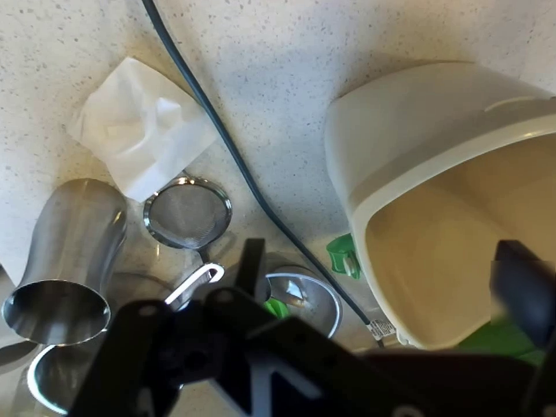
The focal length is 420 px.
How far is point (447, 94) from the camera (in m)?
0.376
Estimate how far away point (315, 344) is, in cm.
9.0
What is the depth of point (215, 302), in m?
0.113
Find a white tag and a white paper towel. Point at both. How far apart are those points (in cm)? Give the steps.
White tag: pixel (381, 332), depth ≈ 68.8 cm
White paper towel: pixel (142, 126), depth ≈ 40.9 cm
Gap in the image plane ≈ 39.8 cm
Depth gap = 68.8 - 40.9 = 27.9 cm
Distance = √(gap in the image plane² + depth gap²) = √(39.8² + 27.9²) = 48.6 cm
